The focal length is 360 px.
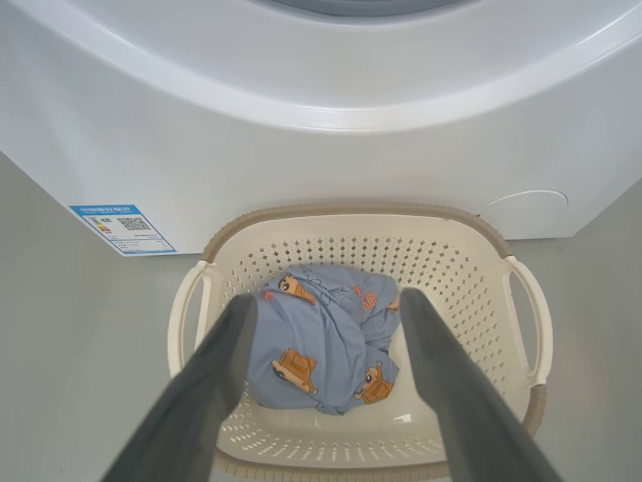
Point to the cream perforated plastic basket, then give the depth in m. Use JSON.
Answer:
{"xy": [361, 213], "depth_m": 0.357}

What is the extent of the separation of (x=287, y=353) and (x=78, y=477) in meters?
0.276

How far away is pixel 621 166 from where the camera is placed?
327mm

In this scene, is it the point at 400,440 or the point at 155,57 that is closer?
the point at 155,57

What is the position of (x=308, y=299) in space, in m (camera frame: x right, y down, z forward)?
(-0.014, 0.062, 0.390)

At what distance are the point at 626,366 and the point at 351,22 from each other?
19.33 inches

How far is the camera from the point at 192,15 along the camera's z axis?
21.4 cm

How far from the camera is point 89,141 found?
0.280 metres

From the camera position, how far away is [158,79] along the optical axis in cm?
24.0

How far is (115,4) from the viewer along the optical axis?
0.673 ft

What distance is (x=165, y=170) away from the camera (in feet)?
1.030

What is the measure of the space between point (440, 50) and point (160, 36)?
0.594ft

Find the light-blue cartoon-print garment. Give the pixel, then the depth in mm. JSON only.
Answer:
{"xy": [323, 346], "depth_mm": 378}

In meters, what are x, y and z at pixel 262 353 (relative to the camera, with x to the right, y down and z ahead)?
(-0.060, 0.113, 0.374)

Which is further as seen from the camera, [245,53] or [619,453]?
[619,453]

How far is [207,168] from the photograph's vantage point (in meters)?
0.315

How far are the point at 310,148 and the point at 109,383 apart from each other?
372mm

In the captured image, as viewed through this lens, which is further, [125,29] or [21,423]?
[21,423]

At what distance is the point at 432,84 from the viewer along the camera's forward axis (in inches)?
10.26
